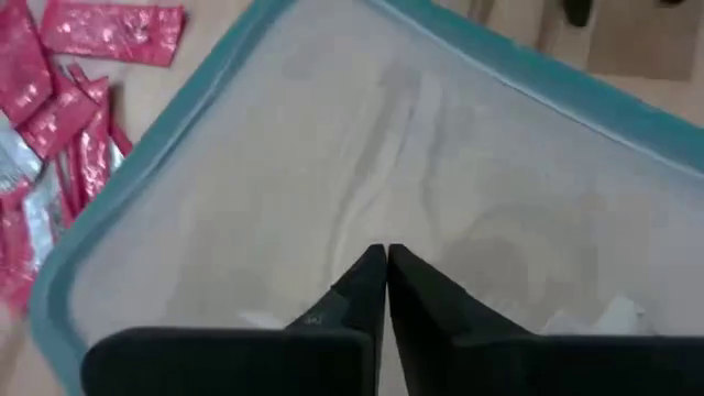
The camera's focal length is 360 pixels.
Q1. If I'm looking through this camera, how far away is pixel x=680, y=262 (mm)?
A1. 146 millimetres.

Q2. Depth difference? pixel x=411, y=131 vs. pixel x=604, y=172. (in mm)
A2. 31 millimetres.

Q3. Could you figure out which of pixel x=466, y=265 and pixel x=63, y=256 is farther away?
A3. Pixel x=63, y=256.

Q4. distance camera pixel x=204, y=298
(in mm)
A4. 211 millimetres.

